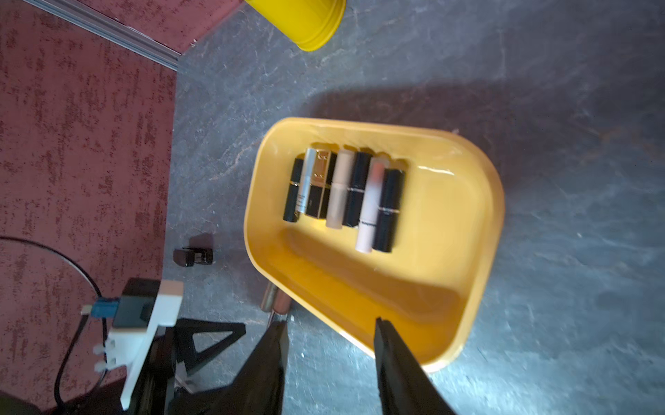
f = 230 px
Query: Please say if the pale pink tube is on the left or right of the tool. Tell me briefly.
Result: To reach the pale pink tube, the hand has to go right.
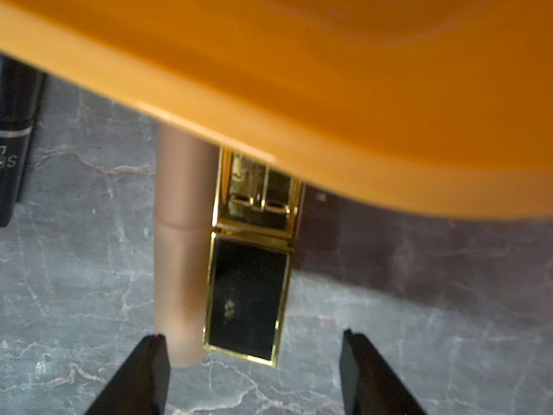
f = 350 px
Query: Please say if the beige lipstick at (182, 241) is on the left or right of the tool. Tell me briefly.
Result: To reach the beige lipstick at (182, 241), the hand has to go left.
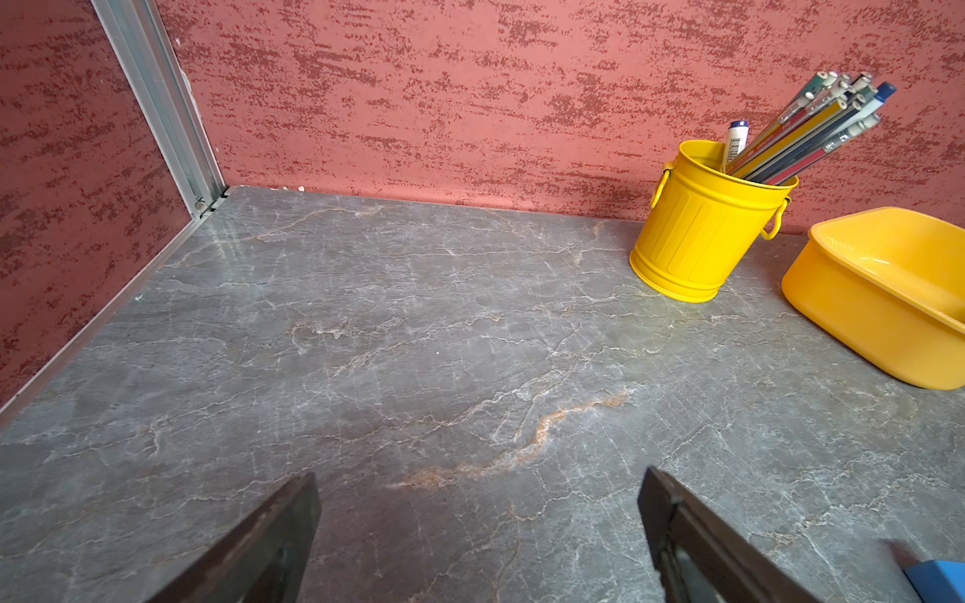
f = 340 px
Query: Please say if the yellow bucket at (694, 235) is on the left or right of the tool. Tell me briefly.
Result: To reach the yellow bucket at (694, 235), the hand has to go right.
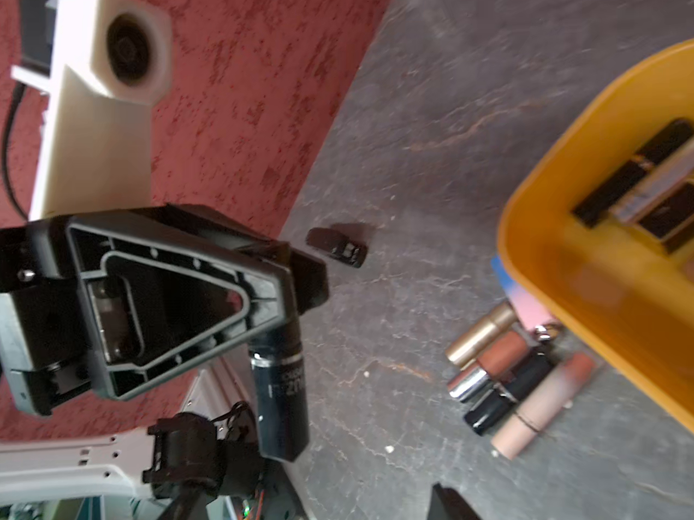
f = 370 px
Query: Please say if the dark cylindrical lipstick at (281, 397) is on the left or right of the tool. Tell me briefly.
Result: To reach the dark cylindrical lipstick at (281, 397), the hand has to go left.
